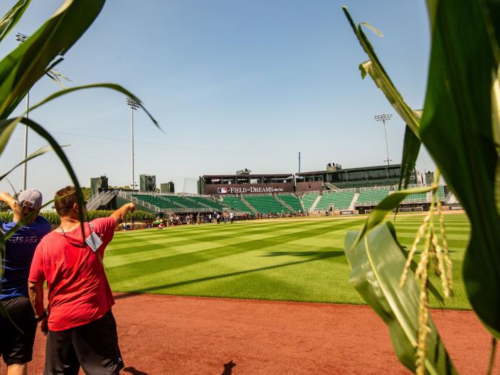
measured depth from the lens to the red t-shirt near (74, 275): 9.8 ft.
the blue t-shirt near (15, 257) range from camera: 10.7 ft.
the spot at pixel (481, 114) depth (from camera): 4.4 ft.
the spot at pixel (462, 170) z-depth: 4.5 ft.
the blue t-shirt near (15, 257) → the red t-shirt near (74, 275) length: 1.9 ft.
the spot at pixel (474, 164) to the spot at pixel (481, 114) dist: 0.5 ft.
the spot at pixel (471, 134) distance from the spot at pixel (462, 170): 0.4 ft.
